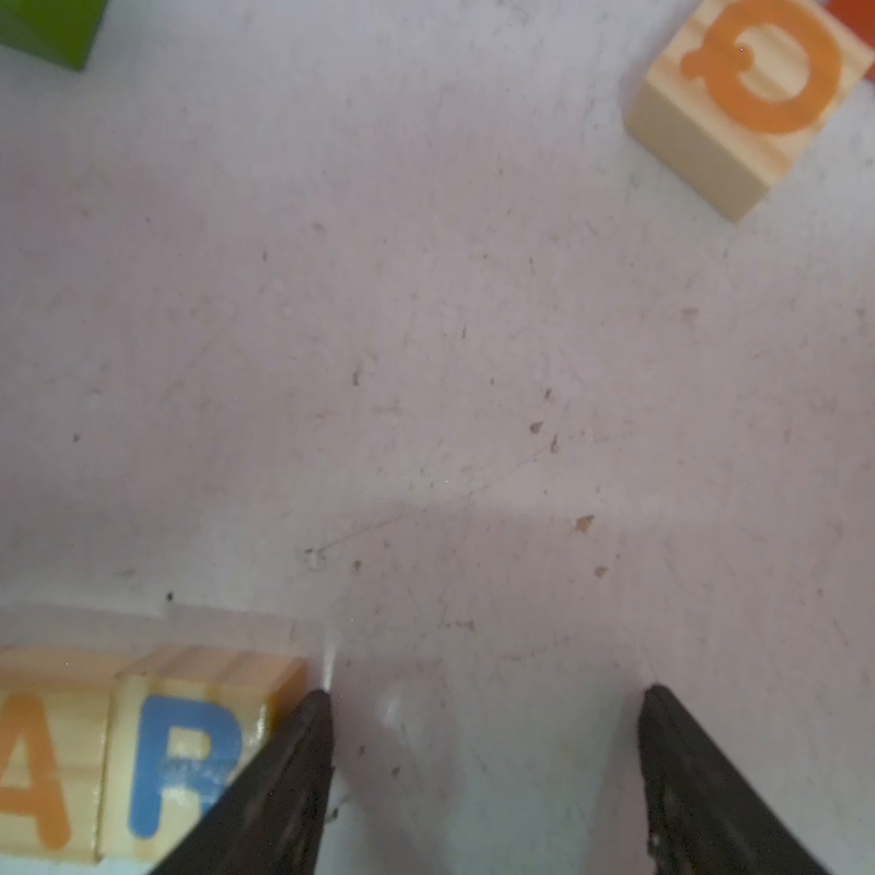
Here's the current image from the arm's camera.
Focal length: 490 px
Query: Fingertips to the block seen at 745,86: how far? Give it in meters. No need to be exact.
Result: 0.12
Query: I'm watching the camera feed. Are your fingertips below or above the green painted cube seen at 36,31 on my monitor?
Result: below
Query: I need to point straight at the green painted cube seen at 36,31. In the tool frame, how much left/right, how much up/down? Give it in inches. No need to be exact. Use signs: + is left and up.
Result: (4, 4)
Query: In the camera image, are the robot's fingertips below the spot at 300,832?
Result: no
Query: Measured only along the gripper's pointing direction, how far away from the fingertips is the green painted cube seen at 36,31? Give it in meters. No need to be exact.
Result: 0.06
